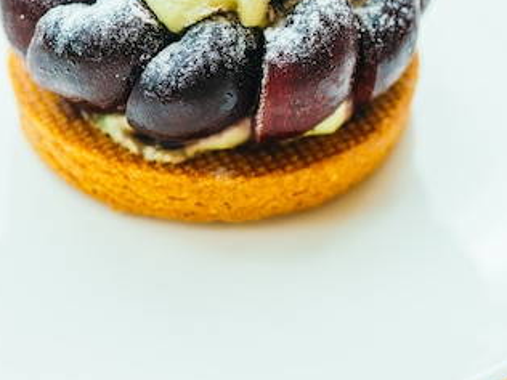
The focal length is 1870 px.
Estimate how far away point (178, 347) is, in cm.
29.0
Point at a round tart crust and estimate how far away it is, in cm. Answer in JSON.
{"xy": [210, 172], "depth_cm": 31.4}
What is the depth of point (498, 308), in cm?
29.3
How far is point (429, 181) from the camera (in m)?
0.33
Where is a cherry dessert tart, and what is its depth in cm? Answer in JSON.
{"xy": [227, 64], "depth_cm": 30.1}
